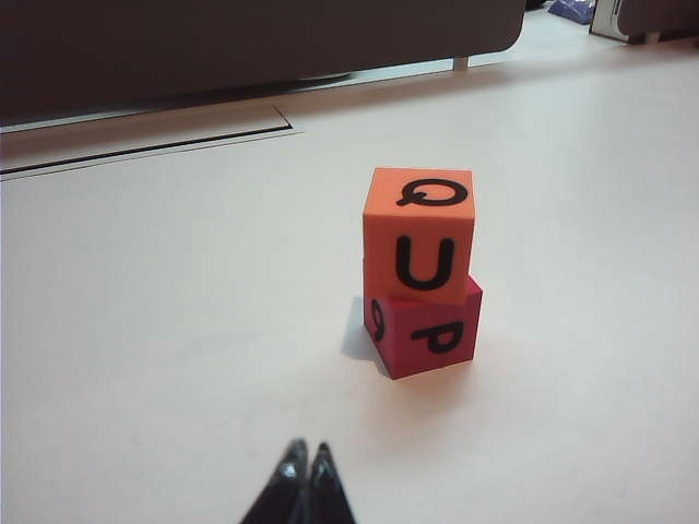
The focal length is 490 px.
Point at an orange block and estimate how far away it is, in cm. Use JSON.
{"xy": [418, 235], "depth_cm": 23.3}
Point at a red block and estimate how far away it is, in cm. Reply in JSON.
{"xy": [425, 326], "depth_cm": 26.4}
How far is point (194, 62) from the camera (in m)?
0.659
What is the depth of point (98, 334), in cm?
31.9
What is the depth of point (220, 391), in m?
0.278
